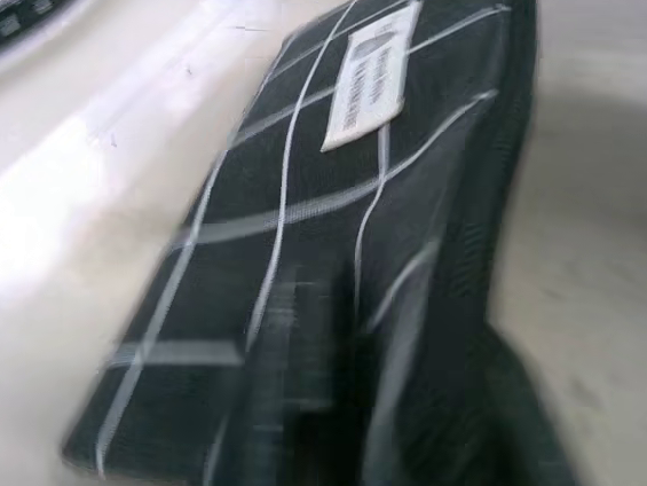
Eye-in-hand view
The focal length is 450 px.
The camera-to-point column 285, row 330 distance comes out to 0.07 meters.
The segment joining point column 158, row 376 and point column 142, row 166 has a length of 0.10 meters.
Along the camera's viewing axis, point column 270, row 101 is 0.16 meters out.
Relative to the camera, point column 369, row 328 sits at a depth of 0.07 meters.
